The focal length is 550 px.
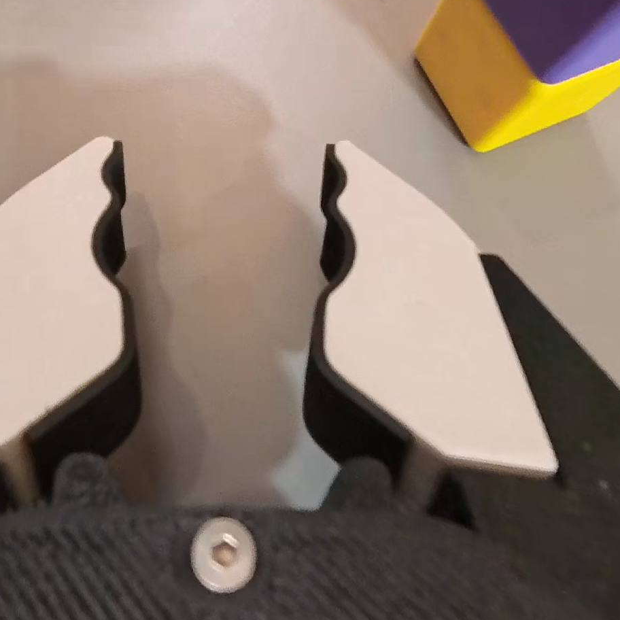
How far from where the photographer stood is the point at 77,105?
0.159 m

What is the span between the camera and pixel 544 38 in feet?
0.390

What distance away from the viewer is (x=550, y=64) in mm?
122

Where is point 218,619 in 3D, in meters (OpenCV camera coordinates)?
(-0.008, 0.025, 0.053)

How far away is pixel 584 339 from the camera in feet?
0.563

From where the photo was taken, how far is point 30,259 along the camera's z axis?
0.276 feet

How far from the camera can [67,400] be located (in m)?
0.069

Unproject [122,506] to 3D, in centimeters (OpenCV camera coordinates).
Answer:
(-2.0, 2.0, 6.2)

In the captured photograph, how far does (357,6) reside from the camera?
0.175 meters

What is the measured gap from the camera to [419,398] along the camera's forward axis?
7.7 centimetres

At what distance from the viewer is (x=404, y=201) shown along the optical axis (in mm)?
108

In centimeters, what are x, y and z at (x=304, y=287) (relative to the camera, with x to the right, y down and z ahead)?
(-0.3, -0.8, 16.3)
